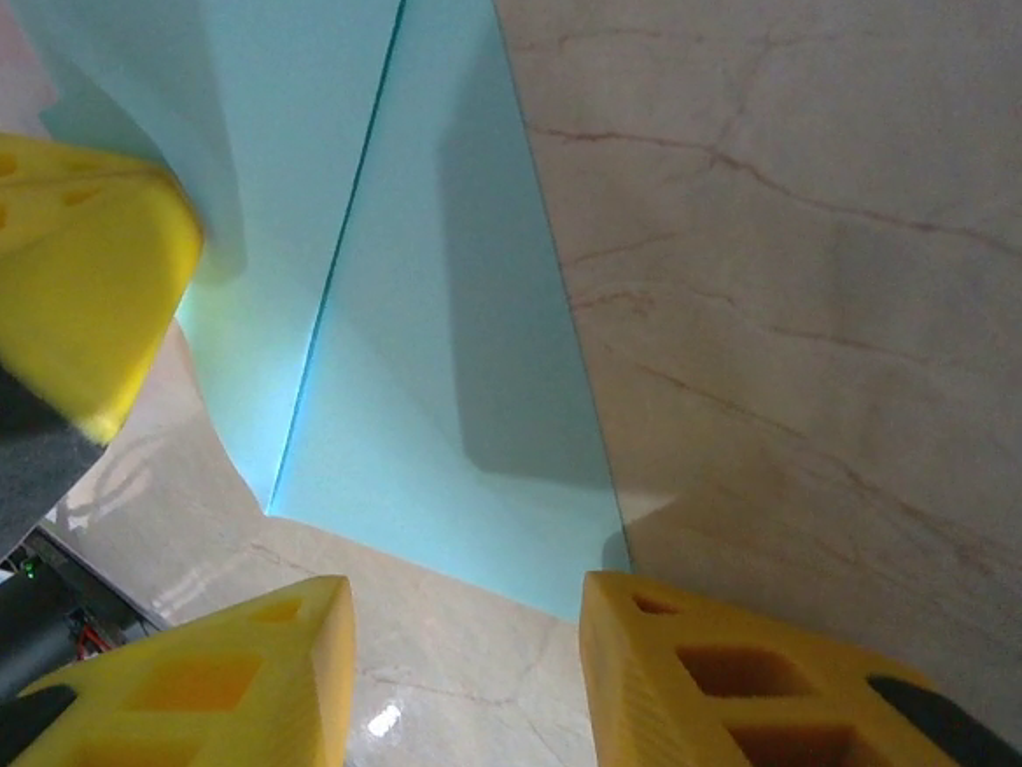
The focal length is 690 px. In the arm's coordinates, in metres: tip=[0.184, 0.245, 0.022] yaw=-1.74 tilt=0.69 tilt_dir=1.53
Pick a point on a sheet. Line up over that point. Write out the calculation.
Sheet: at (429, 317)
Going straight down, the gripper lands at: (525, 548)
Gap right in the picture ≈ -0.016 m
Gap up in the picture ≈ 0.034 m
Picture right, in the arm's axes = (cos(yaw), sin(yaw)) = (cos(-1.74), sin(-1.74)) = (-0.168, -0.986)
Picture up, in the arm's axes = (-sin(yaw), cos(yaw)) = (0.986, -0.168)
Move = gap right × picture right + gap up × picture up = -0.016 × (-0.168, -0.986) + 0.034 × (0.986, -0.168) = (0.036, 0.010) m
New position = tip + move = (0.184, 0.245) + (0.036, 0.010) = (0.220, 0.255) m
Length of the move = √(0.036² + 0.010²) = 0.037 m
Lined up before moving (within 0.02 m)? 0.037 ≥ 0.02, so no
